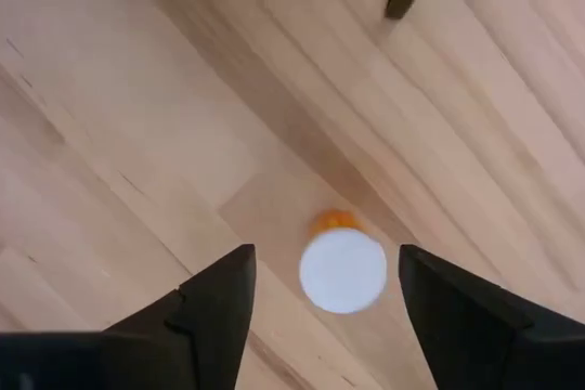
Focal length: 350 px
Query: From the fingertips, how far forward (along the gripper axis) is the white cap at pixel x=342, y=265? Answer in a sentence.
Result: Looking down the gripper's axis, the fingertips are behind the white cap at pixel x=342, y=265 by 5.8 cm.
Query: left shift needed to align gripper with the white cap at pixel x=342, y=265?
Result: no
